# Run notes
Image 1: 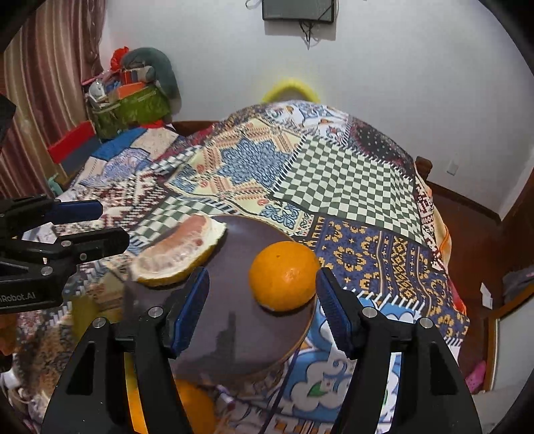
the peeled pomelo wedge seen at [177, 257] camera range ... 7.8 in
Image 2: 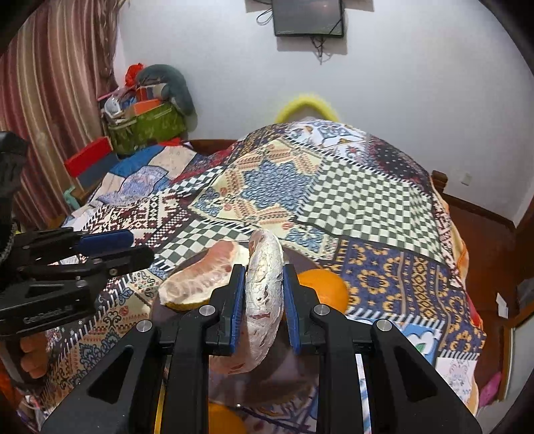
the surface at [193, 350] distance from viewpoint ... 2.2 in
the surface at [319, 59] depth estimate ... 34.9 in
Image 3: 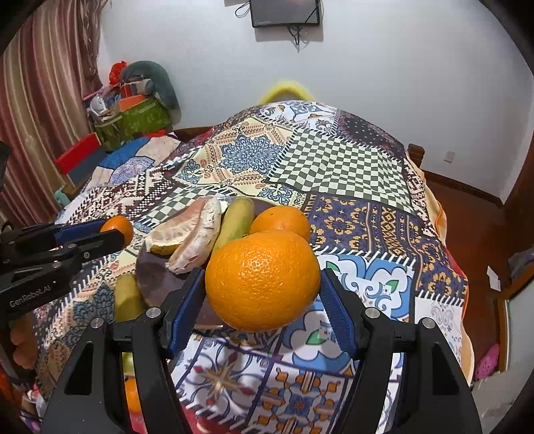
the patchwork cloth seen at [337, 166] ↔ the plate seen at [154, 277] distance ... 14.1 in
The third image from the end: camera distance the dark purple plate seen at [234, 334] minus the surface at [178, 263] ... -1.2 in
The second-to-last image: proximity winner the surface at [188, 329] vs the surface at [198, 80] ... the surface at [188, 329]
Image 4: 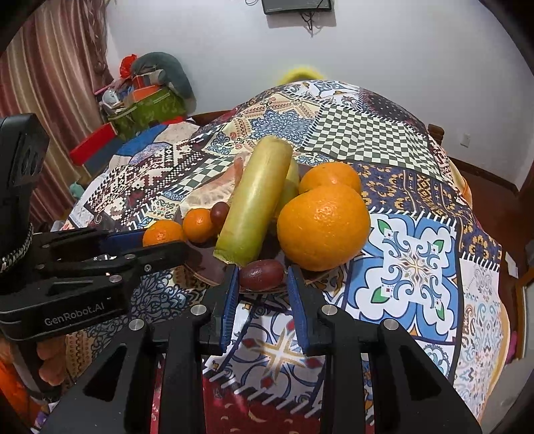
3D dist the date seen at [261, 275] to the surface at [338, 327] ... 2.3 in
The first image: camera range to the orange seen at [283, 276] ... 6.2 in
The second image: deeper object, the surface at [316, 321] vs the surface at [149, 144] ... the surface at [149, 144]
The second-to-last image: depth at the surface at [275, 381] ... 5.1 in
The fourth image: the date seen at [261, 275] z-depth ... 4.6 in
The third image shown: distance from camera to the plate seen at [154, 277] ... 7.9 in
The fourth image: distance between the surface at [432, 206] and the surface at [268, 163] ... 8.4 in
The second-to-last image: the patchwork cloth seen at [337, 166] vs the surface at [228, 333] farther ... the patchwork cloth seen at [337, 166]
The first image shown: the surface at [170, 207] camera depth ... 11.2 in
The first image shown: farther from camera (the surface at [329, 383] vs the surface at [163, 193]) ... the surface at [163, 193]
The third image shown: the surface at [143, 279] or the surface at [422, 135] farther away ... the surface at [422, 135]
